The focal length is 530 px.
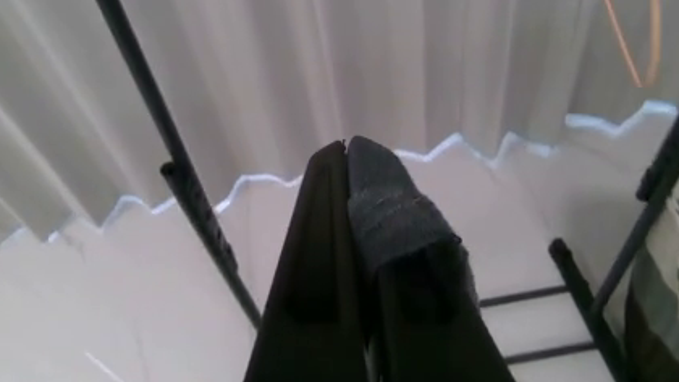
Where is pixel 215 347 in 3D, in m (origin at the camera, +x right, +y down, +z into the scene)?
(-0.309, 0.390, 1.306)

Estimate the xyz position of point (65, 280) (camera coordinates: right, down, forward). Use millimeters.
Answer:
(-787, 259, 1462)

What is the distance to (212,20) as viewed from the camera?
3.864ft

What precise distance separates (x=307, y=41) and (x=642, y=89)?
3.133 feet

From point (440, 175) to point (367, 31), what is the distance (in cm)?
50.4

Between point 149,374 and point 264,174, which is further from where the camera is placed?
point 264,174

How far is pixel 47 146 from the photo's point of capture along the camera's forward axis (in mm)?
1340

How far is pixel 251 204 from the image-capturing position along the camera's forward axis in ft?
5.155

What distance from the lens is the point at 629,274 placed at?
46.32 inches

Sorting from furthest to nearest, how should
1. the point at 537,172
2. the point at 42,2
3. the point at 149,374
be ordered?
the point at 537,172
the point at 149,374
the point at 42,2

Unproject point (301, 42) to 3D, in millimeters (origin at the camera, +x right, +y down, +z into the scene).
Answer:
(-91, -360, 1258)

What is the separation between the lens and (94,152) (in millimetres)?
1442

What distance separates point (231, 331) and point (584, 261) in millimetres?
898

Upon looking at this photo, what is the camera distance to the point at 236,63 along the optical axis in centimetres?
128.0

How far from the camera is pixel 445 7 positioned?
4.027 feet

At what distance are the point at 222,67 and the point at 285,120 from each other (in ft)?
0.758

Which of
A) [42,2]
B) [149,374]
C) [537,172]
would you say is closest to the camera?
[42,2]

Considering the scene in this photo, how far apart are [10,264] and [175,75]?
81.0 cm

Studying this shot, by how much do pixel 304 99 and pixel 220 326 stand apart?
0.633m

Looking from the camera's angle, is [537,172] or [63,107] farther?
[537,172]

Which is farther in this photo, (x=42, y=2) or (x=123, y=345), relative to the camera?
(x=123, y=345)

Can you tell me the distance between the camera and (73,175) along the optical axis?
1.440 meters

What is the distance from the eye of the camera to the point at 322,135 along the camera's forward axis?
58.84 inches
